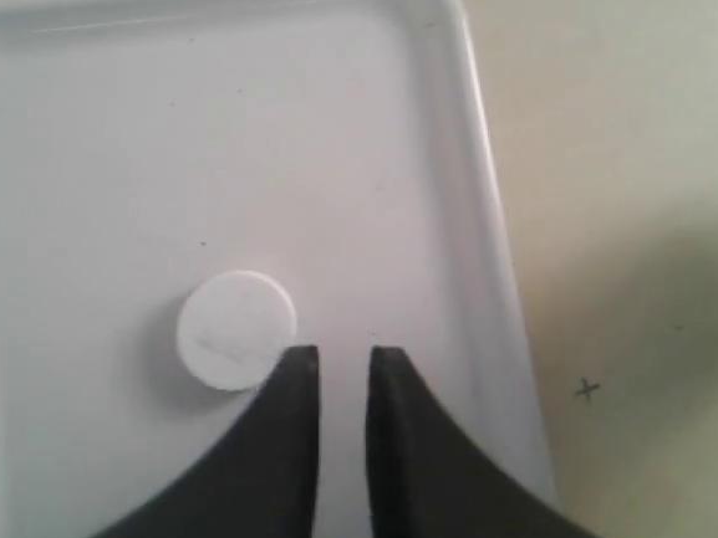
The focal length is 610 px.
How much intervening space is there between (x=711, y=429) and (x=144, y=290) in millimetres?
207

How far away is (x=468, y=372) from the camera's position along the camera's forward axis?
9.40 inches

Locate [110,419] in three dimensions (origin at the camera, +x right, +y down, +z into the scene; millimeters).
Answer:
(-89, 53, 222)

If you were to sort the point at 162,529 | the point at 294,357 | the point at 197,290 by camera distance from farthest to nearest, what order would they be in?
the point at 197,290, the point at 294,357, the point at 162,529

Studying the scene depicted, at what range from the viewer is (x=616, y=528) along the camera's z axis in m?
0.217

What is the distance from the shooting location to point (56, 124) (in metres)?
0.226

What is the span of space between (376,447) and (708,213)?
0.182m

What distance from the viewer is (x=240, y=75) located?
9.30 inches

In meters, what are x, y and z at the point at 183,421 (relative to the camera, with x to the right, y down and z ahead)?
(-0.064, 0.055, 0.226)

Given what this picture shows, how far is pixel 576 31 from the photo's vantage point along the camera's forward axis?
23.0cm

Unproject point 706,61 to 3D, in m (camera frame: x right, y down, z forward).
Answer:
(0.130, -0.078, 0.231)

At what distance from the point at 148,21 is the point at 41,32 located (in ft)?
0.130

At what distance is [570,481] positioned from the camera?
0.217 metres

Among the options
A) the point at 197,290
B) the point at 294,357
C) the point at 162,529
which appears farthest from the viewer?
the point at 197,290

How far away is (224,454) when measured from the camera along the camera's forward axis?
0.080 meters

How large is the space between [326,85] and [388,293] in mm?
87

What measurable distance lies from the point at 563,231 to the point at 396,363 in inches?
5.36

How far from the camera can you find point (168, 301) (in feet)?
0.746

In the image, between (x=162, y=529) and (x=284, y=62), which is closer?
(x=162, y=529)

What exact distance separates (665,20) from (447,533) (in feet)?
0.762

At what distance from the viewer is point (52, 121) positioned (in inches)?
8.89

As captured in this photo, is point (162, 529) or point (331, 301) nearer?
point (162, 529)
